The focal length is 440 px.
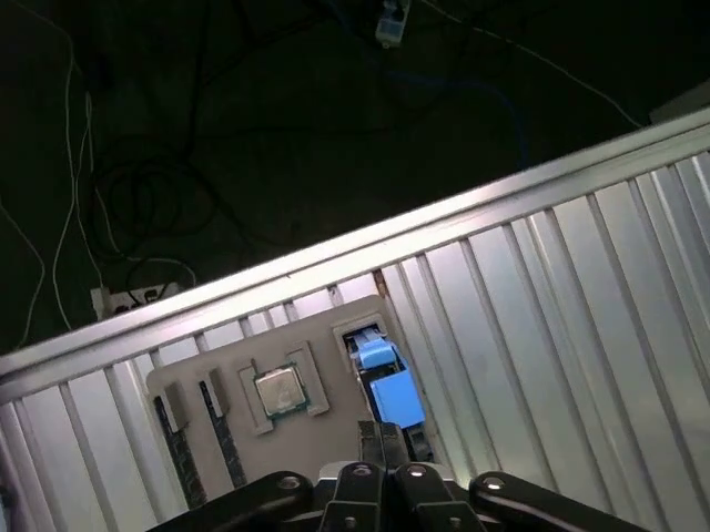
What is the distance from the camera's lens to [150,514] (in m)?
0.361

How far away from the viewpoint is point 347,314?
36.5cm

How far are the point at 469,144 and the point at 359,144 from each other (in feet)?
1.012

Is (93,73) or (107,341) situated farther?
(93,73)

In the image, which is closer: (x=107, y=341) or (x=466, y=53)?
(x=107, y=341)

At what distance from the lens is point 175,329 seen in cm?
36.7

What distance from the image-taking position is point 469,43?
1231mm

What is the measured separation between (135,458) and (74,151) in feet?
3.721

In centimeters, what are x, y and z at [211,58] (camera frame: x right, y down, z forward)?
(-39.7, -59.1, 120.2)

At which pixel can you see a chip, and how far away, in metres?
(279, 390), 0.348 metres

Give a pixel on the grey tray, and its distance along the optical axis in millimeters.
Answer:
(183,382), 356 millimeters

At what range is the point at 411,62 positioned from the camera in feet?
4.015

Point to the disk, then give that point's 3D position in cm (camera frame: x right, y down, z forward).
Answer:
[388, 388], at (1.6, 5.7, 21.3)

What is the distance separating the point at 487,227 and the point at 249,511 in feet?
1.078

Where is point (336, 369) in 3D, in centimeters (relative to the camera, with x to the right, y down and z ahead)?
(-1.5, 8.0, 36.1)

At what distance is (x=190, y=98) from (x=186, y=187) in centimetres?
24.9

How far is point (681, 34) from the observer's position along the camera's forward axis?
126.1 centimetres

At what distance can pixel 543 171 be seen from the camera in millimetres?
379

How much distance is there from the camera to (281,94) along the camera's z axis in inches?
47.53
